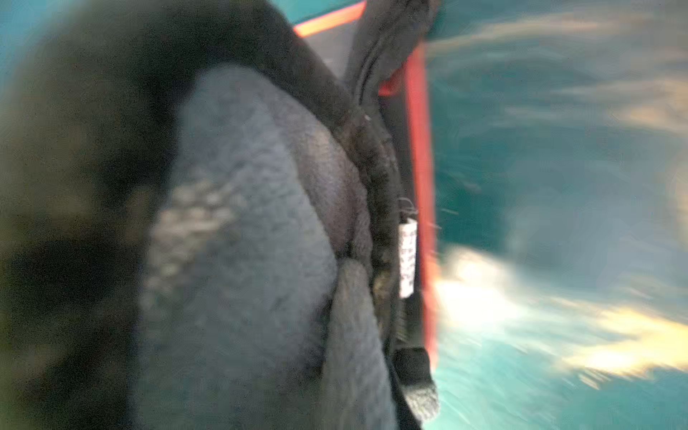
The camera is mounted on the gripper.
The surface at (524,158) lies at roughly 78 mm from the camera.
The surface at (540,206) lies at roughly 81 mm from the camera.
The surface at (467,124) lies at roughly 81 mm from the camera.
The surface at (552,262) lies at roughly 86 mm from the camera.
